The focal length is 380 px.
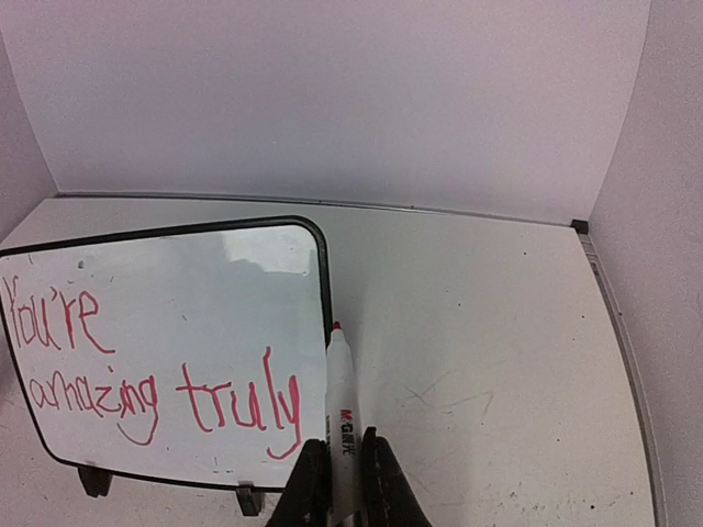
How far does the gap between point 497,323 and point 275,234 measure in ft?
0.96

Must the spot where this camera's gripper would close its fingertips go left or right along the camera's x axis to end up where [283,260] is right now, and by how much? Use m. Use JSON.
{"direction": "left", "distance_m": 0.038}

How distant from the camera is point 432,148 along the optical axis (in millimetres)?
533

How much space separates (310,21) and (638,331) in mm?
580

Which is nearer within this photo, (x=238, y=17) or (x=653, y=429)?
(x=653, y=429)

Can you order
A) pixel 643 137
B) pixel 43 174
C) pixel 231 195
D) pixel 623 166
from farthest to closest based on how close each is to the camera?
pixel 43 174
pixel 231 195
pixel 623 166
pixel 643 137

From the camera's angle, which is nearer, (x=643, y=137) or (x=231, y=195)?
(x=643, y=137)

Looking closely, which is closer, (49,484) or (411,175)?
(49,484)

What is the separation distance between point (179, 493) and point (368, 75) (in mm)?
539

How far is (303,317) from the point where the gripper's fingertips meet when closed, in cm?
14.5

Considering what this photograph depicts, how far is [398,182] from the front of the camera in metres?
0.59

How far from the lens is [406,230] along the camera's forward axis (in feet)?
1.76

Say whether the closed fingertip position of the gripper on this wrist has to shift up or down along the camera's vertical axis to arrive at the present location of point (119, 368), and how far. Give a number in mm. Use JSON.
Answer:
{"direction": "down", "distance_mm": 27}

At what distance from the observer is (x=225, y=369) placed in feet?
0.80

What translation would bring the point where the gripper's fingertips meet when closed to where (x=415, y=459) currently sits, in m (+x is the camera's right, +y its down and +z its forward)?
(0.062, 0.120, 0.207)

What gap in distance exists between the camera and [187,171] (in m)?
0.65

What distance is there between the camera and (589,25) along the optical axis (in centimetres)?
34.6

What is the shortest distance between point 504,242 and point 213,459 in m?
0.45

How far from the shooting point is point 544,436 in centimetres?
30.2

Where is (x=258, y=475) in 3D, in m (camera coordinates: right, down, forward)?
(-0.066, 0.164, 0.260)

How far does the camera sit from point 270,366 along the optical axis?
24.3cm

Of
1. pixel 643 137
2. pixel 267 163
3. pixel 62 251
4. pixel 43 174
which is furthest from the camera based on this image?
pixel 43 174

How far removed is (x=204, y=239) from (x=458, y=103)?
1.331ft

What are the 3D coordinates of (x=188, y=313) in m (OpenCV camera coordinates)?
(-0.104, 0.032, 0.238)

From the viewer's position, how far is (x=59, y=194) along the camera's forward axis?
30.42 inches

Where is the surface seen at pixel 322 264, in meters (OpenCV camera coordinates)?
(-0.013, -0.001, 0.229)

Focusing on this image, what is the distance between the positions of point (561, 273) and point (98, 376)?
0.54 meters
